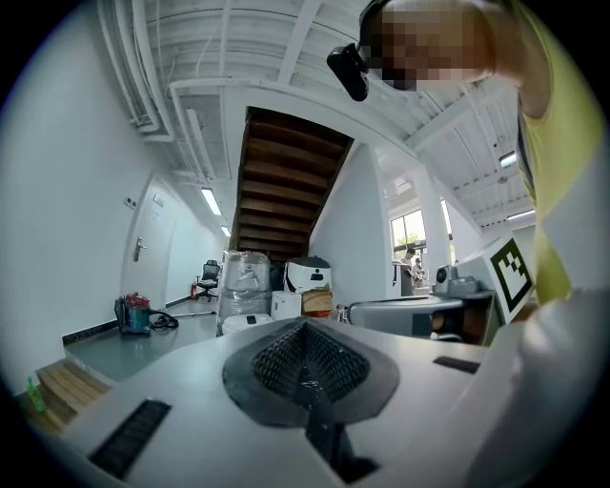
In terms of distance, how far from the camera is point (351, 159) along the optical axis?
1805 millimetres

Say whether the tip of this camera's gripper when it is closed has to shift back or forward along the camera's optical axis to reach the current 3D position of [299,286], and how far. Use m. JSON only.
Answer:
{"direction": "forward", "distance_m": 1.477}

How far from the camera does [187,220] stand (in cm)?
272.6

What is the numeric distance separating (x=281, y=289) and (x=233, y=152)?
2.06 metres

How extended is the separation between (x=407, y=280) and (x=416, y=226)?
628.8 centimetres

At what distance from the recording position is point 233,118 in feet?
3.79

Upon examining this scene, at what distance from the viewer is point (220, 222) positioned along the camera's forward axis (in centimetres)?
448.6

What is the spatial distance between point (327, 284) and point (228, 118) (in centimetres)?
216.6

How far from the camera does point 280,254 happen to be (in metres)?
2.84

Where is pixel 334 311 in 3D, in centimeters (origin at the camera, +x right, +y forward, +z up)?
(30.3, 140.2, -70.7)

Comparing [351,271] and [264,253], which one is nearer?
[351,271]

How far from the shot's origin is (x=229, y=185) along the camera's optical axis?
2.57 meters

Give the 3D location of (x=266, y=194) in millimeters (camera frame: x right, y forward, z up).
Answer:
(-547, 1936, 693)

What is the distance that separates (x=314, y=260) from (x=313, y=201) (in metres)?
0.92

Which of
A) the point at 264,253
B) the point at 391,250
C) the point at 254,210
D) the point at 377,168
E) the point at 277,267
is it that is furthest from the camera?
the point at 264,253

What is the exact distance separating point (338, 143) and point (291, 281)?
184.1 cm

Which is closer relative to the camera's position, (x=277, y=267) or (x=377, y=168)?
(x=377, y=168)

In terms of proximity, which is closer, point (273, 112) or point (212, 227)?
point (273, 112)

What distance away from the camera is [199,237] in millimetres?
3555

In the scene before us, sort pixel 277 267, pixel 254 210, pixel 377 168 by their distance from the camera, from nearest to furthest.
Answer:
1. pixel 377 168
2. pixel 254 210
3. pixel 277 267

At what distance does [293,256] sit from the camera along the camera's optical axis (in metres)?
2.91

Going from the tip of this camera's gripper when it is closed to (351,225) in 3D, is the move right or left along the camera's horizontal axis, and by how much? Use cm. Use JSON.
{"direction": "right", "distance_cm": 55.5}

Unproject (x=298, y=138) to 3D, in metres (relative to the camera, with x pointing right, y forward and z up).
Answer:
(-0.075, 1.496, 1.264)

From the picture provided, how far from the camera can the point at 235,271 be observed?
1474 millimetres

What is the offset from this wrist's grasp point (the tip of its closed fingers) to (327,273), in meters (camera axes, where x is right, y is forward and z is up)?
(0.271, 1.647, -0.315)

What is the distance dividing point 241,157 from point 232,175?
81.9cm

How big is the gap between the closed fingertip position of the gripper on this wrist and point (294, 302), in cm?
124.4
